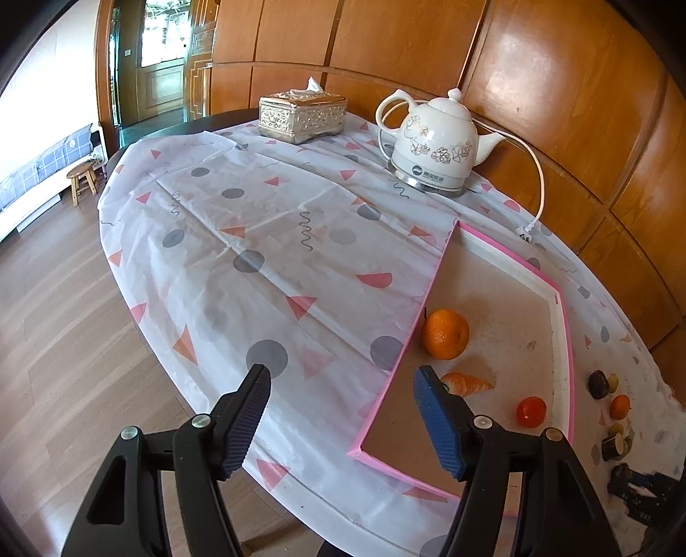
The estimated depth of the spot at (x=290, y=234) from the camera is 27.6 cm.
Of the spot at (x=230, y=375) and the spot at (x=148, y=353), the one farther from the camera is the spot at (x=148, y=353).
Along the camera's viewing axis, the small red fruit @ (x=531, y=411) is 16.5 cm out.
